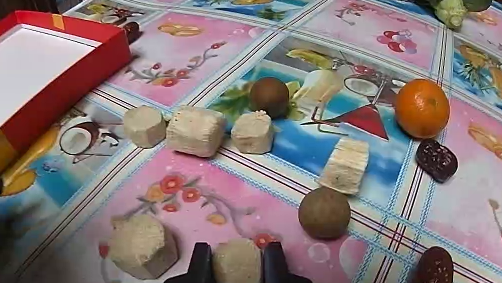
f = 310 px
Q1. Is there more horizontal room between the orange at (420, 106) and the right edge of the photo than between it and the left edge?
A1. no

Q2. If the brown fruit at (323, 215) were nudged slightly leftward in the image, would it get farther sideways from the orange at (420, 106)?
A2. yes

